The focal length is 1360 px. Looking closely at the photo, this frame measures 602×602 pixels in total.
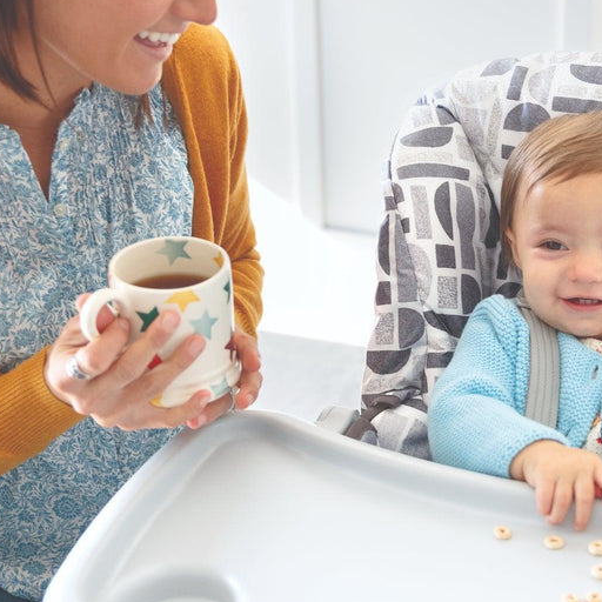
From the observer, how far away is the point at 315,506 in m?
1.13

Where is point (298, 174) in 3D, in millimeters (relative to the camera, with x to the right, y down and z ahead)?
(-7, -299, 3216)

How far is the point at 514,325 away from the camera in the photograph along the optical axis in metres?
1.39

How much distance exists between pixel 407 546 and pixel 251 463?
0.16 m

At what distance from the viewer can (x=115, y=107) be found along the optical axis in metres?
1.30

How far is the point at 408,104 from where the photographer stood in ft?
9.83

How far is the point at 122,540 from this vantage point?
105 centimetres

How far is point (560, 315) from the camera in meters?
1.37

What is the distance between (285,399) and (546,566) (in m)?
1.60

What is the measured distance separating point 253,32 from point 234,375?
82.4 inches

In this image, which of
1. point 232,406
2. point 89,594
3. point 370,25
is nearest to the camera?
point 89,594

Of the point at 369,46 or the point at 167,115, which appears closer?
the point at 167,115

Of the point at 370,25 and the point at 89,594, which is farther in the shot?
the point at 370,25

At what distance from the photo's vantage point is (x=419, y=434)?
140 cm

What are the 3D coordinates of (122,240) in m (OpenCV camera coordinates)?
(-0.17, -0.06, 1.28)

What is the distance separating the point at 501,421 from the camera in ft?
4.17

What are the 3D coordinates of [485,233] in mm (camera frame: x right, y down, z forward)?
(199, -74, 1488)

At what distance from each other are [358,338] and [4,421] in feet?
6.14

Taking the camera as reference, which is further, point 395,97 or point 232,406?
point 395,97

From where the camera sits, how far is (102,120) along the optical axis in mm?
1284

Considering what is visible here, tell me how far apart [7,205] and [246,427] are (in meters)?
0.30

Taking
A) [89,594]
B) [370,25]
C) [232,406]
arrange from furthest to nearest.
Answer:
[370,25]
[232,406]
[89,594]

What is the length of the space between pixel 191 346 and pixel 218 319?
4cm
